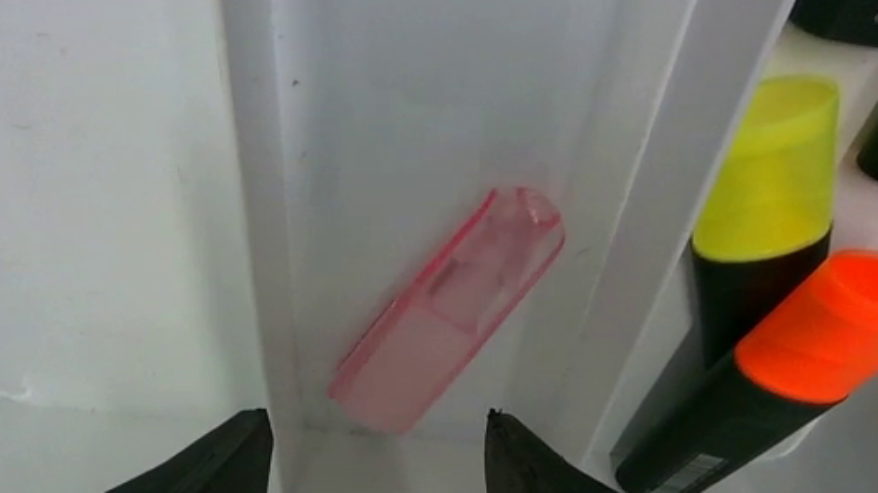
Input: Relative to the gripper, how far over to the left or right is the pink highlighter located at [434, 328]?
Output: 1.5 cm right
Input: Is the orange highlighter located at [866, 306] further left than the gripper is? Return a boolean.
Output: false
Input: Along the approach direction, how far is the pink highlighter located at [434, 328] past the fingertips?
Output: about 3.0 cm
